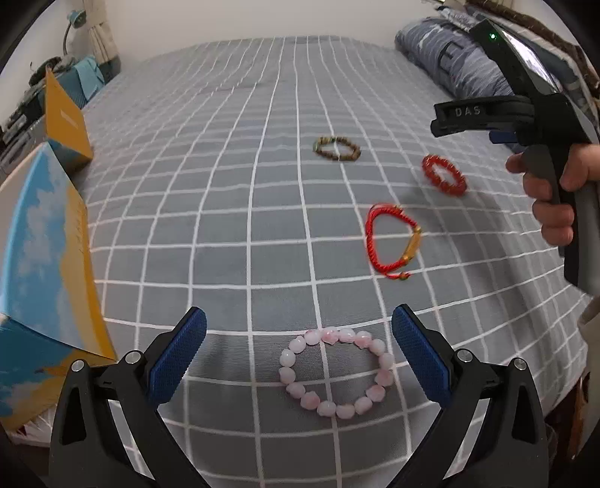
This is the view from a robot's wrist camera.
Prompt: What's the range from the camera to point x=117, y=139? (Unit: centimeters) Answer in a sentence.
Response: From the viewpoint of this photo, point x=117, y=139 is 32.2cm away.

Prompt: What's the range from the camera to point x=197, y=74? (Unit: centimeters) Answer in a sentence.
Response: From the viewpoint of this photo, point x=197, y=74 is 54.1cm away.

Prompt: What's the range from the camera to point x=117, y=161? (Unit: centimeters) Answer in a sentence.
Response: From the viewpoint of this photo, point x=117, y=161 is 26.7cm away.

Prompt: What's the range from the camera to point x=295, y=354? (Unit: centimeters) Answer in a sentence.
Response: From the viewpoint of this photo, point x=295, y=354 is 14.4cm away.

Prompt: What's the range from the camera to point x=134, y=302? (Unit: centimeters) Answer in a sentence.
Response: From the viewpoint of this photo, point x=134, y=302 is 15.6cm away.

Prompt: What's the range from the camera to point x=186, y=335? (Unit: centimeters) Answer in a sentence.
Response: From the viewpoint of this photo, point x=186, y=335 is 8.8cm away.

